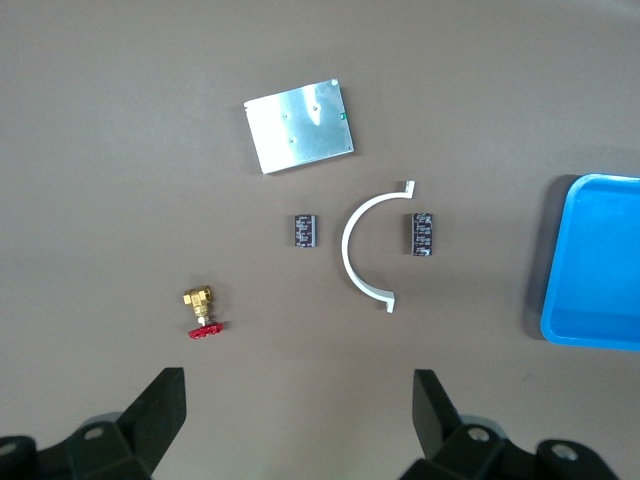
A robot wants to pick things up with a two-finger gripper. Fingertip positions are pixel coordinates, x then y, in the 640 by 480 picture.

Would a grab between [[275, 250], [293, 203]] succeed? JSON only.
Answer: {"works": false, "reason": "slips"}

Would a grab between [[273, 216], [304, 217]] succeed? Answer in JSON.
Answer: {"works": false, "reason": "finger_hits_object"}

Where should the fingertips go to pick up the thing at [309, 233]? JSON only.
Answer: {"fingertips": [[289, 229], [320, 229]]}

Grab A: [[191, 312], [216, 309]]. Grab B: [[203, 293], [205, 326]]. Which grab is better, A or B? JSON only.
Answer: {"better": "A", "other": "too_narrow"}

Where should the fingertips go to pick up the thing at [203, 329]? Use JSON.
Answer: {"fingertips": [[191, 311], [217, 307]]}

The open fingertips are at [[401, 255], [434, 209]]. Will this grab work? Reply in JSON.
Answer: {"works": true}

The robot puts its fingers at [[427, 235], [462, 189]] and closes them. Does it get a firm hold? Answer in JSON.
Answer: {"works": false, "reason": "finger_hits_object"}

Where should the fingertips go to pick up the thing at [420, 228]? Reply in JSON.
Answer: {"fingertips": [[403, 233], [434, 231]]}

